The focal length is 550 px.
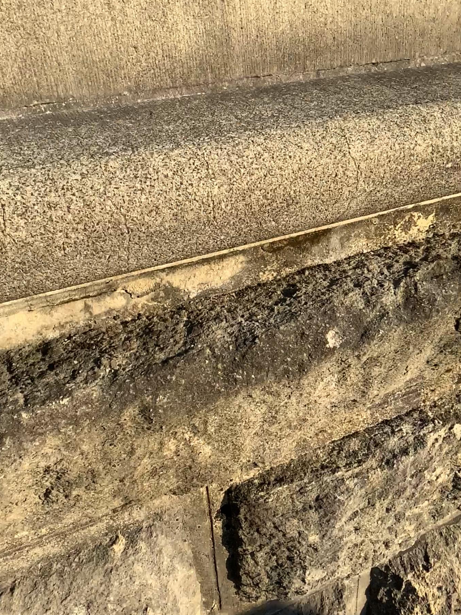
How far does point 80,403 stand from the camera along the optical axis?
674mm

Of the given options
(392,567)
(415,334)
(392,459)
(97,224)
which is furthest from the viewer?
(392,567)

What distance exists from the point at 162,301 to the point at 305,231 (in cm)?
26

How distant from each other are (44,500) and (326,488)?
1.78 feet

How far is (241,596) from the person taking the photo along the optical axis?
4.05ft

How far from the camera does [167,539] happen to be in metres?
1.00

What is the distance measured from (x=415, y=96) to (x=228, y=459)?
64cm

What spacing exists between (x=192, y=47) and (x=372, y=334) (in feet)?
1.67

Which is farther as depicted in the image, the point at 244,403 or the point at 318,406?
the point at 318,406

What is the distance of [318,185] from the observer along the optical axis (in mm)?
699

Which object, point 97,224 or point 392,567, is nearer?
point 97,224

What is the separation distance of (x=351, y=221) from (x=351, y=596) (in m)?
1.02

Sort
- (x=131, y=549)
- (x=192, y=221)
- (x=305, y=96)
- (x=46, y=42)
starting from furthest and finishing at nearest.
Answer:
(x=131, y=549)
(x=305, y=96)
(x=46, y=42)
(x=192, y=221)

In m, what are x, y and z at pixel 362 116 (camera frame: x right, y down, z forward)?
(0.18, -0.26, 0.74)

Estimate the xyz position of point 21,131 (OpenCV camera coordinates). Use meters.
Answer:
(-0.27, -0.22, 0.69)

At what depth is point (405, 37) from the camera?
37.9 inches

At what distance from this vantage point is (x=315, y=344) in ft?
2.58

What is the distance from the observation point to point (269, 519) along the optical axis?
107 cm

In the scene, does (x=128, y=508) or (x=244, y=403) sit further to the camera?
(x=128, y=508)

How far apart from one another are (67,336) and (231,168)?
0.33 m

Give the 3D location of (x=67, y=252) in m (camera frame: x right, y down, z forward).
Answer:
(-0.18, -0.06, 0.60)

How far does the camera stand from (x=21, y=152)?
2.07ft

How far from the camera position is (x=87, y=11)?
0.73 m
